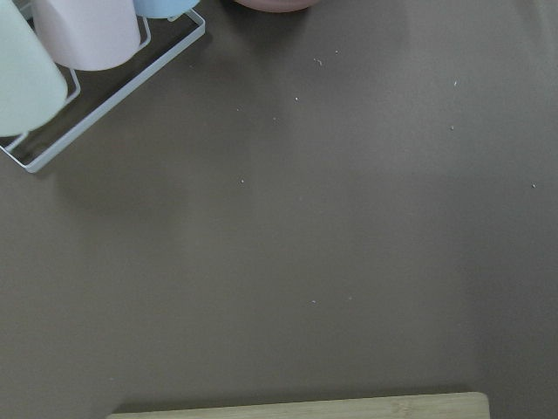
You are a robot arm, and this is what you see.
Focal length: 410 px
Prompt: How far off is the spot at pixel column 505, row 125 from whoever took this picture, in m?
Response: 0.475

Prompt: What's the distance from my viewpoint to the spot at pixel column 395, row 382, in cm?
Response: 37.3

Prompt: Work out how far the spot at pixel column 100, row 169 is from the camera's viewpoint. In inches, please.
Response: 14.8

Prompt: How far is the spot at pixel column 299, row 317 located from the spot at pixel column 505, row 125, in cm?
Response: 33.3

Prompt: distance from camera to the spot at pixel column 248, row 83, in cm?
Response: 42.7

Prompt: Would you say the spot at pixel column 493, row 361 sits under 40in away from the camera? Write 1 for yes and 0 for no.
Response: 1

